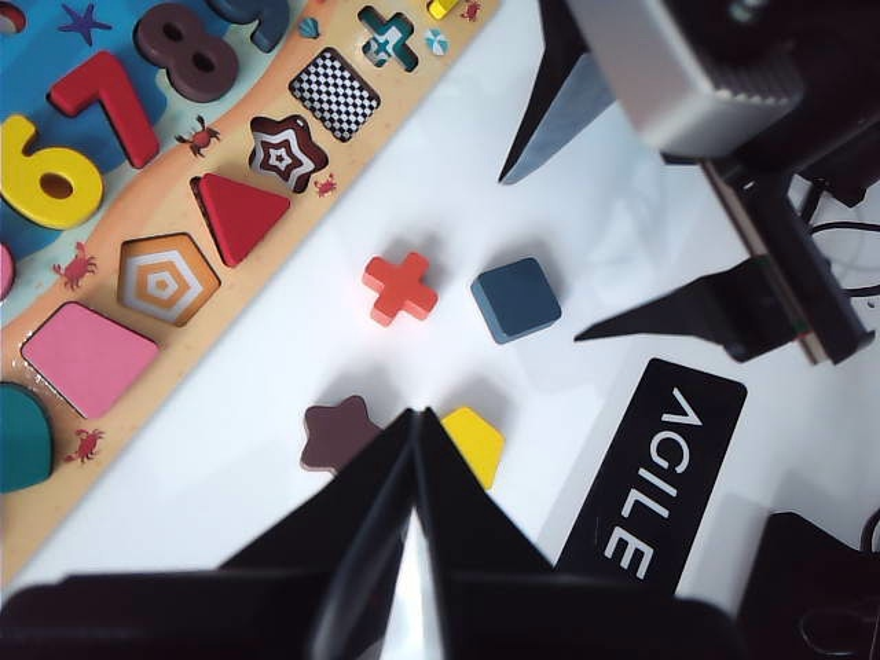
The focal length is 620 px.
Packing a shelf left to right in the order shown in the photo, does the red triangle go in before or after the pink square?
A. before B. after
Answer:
B. after
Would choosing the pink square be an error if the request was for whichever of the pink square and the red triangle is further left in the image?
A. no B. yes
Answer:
A. no
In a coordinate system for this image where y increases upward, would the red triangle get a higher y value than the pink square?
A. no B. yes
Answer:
B. yes
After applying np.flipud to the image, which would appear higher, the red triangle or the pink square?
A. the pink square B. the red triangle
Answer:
A. the pink square
